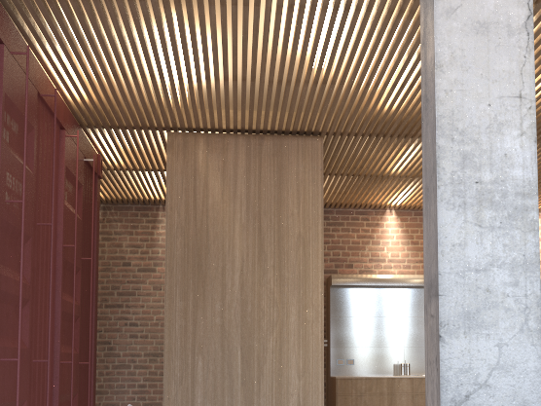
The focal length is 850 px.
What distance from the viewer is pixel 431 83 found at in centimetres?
444

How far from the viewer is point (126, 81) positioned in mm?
7076

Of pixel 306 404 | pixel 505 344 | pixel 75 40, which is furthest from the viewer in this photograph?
pixel 306 404

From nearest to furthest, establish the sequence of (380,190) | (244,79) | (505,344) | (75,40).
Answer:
(505,344), (75,40), (244,79), (380,190)

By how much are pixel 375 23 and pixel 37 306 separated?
319 centimetres

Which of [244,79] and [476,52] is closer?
[476,52]

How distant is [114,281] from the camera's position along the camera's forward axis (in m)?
11.9

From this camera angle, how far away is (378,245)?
1218 cm

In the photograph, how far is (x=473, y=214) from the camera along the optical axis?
4.23 m

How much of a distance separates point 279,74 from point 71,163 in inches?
80.8

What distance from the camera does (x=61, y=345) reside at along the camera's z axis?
722 cm

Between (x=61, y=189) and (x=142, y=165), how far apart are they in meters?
2.77

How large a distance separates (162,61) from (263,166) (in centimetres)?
182

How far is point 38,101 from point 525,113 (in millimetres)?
3759

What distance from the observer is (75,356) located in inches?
302

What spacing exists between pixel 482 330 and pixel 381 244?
26.6ft

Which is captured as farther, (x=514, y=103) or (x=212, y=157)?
(x=212, y=157)

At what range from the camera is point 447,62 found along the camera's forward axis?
14.3ft

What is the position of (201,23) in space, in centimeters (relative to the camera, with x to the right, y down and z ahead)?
(-45, -118, 591)

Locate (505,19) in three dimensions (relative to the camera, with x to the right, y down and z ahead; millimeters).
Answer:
(1214, -942, 4429)

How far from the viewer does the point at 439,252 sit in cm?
418

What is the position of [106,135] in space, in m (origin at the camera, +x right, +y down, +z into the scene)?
(-1.61, -0.65, 8.76)

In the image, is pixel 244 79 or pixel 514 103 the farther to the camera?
pixel 244 79
